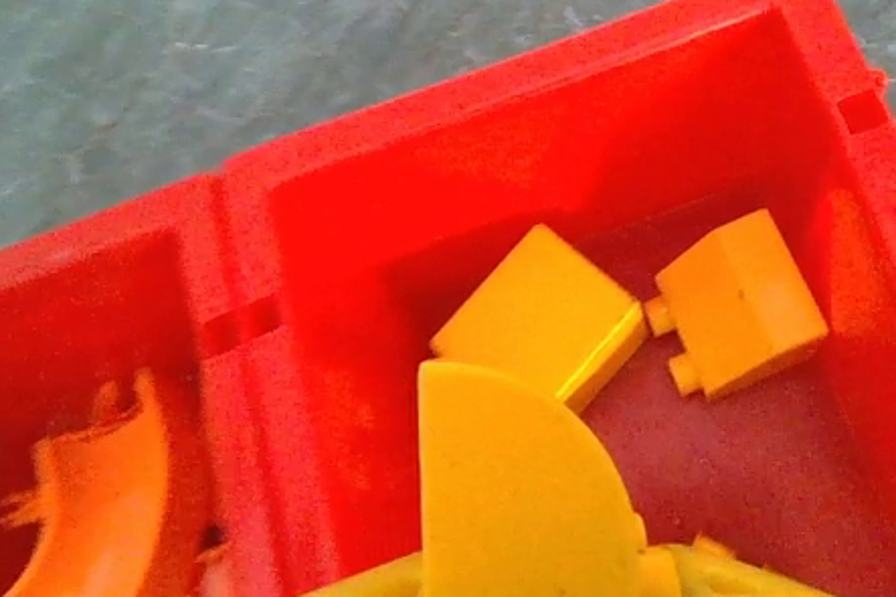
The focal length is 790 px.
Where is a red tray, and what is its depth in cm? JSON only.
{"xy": [886, 474], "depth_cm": 17.3}
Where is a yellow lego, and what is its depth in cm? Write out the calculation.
Pixel: (739, 302)
Edge pixels: (680, 334), (799, 274)
Apparent size = √((799 - 680)² + (334 - 274)²) = 133 px
Actual size ≈ 3.1 cm
Depth = focal length × actual size / apparent size = 790 × 3.1 / 133 = 18.4 cm
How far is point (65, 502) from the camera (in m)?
0.177
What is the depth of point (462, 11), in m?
0.248
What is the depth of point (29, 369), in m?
0.185
